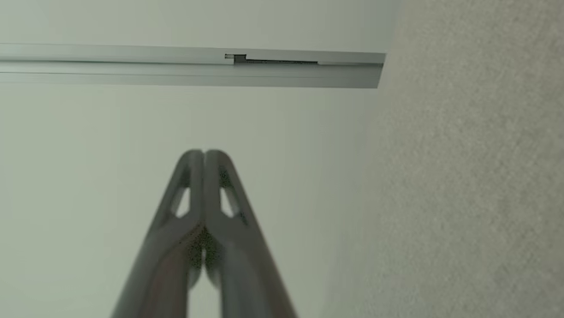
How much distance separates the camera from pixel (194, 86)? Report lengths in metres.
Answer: ~0.703 m.
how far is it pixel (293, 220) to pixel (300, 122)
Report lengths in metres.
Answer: ~0.234 m.
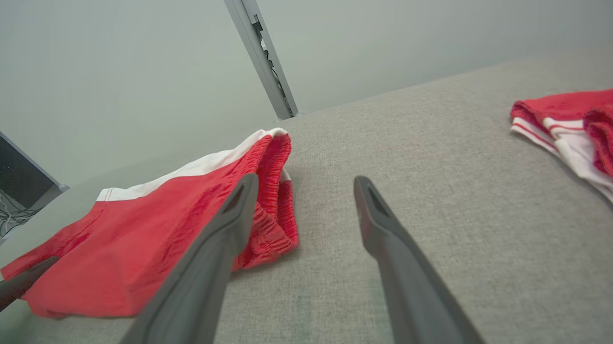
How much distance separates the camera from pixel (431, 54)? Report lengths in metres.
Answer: ~0.556 m.
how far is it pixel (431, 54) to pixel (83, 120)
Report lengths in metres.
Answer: ~1.007 m.
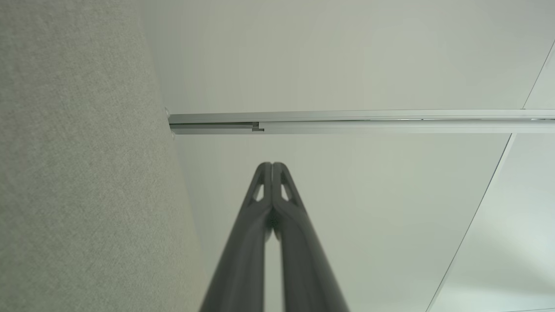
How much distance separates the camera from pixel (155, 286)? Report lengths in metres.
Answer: ~0.298 m.
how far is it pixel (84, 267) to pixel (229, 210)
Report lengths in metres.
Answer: ~0.659 m.
